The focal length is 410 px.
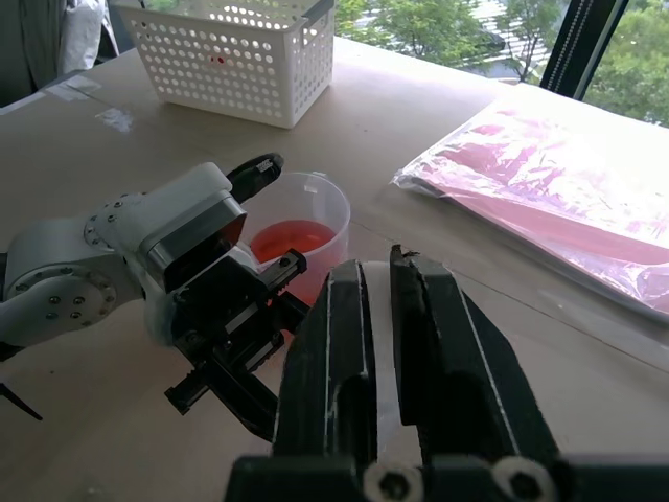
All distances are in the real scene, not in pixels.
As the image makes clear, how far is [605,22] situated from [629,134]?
35.3 cm

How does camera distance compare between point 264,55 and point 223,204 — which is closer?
point 223,204

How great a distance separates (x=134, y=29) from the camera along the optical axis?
0.516 metres

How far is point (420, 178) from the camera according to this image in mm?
477

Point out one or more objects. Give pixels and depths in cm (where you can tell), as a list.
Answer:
- white perforated basket [225,53]: 49.2 cm
- larger cup [302,225]
- pink plastic-wrapped packet [544,198]: 44.7 cm
- tabletop [439,225]: 44.1 cm

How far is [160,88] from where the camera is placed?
0.589 m

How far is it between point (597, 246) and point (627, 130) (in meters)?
0.251

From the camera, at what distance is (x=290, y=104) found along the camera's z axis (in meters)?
0.521

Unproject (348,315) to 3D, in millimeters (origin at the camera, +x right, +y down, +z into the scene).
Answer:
(4, 10, 70)

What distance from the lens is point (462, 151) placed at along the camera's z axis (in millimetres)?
509

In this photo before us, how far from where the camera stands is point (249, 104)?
21.43 inches

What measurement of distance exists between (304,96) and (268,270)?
0.383m

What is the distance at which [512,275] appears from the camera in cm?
39.6

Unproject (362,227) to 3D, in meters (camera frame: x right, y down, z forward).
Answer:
(0.038, -0.032, 0.442)

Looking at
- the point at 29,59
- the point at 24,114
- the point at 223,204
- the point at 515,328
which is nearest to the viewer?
the point at 223,204

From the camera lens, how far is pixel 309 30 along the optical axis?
1.619 feet

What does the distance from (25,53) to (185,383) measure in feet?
3.670

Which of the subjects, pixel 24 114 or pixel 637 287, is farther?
pixel 24 114
